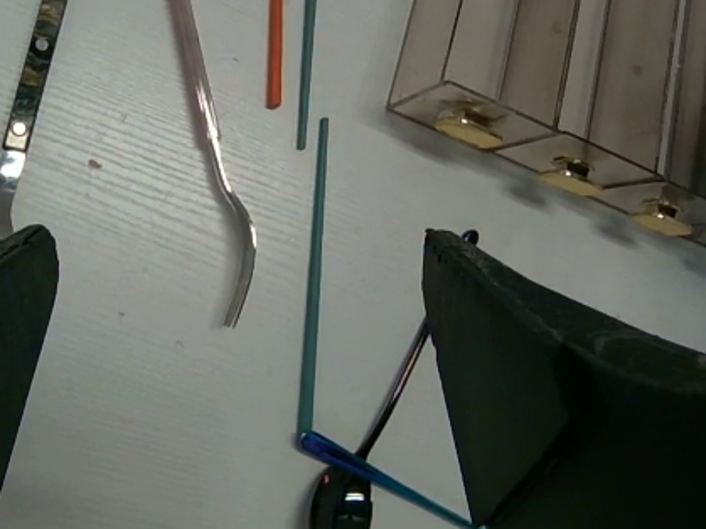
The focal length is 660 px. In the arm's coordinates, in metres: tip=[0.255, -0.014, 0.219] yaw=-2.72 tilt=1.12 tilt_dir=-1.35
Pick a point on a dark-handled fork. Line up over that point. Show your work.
Dark-handled fork: pixel (34, 80)
Spot straight below the gripper: (101, 277)
Gap right in the image ≈ -0.040 m
Gap up in the image ≈ 0.099 m
Image right, in the arm's axes = (cos(yaw), sin(yaw)) = (cos(-2.72), sin(-2.72)) = (-0.912, -0.409)
Image up, in the arm's axes = (-sin(yaw), cos(yaw)) = (0.409, -0.912)
Move = gap right × image right + gap up × image up = -0.040 × (-0.912, -0.409) + 0.099 × (0.409, -0.912) = (0.077, -0.074) m
Target = tip + move = (0.255, -0.014) + (0.077, -0.074) = (0.332, -0.088) m
Distance to move = √(0.077² + (-0.074)²) = 0.107 m
Already lined up (within 0.02 m)? 0.107 ≥ 0.02, so no
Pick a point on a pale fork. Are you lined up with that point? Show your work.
Pale fork: pixel (206, 122)
Spot straight below the gripper: (101, 277)
Gap right in the image ≈ 0.052 m
Gap up in the image ≈ 0.087 m
Image right, in the arm's axes = (cos(yaw), sin(yaw)) = (cos(-2.72), sin(-2.72)) = (-0.912, -0.409)
Image up, in the arm's axes = (-sin(yaw), cos(yaw)) = (0.409, -0.912)
Move = gap right × image right + gap up × image up = 0.052 × (-0.912, -0.409) + 0.087 × (0.409, -0.912) = (-0.012, -0.101) m
Target = tip + move = (0.255, -0.014) + (-0.012, -0.101) = (0.243, -0.115) m
Distance to move = √((-0.012)² + (-0.101)²) = 0.102 m
Lined up (within 0.02 m)? 0.102 ≥ 0.02, so no
